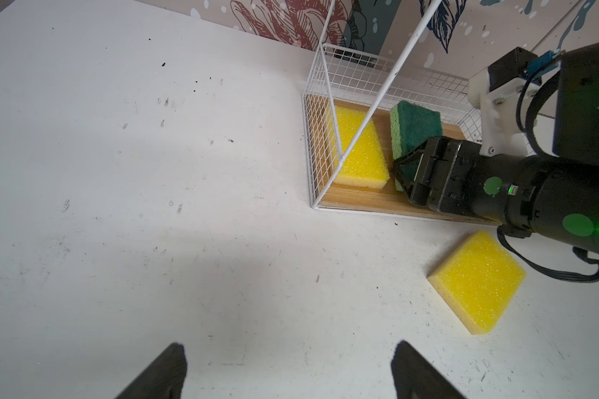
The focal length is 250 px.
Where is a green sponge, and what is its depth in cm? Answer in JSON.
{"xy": [416, 123], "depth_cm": 32.1}
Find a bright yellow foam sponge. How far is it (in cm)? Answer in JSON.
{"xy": [365, 171], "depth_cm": 29.9}
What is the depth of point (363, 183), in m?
0.30
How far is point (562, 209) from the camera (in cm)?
17.0
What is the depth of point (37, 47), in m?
0.32
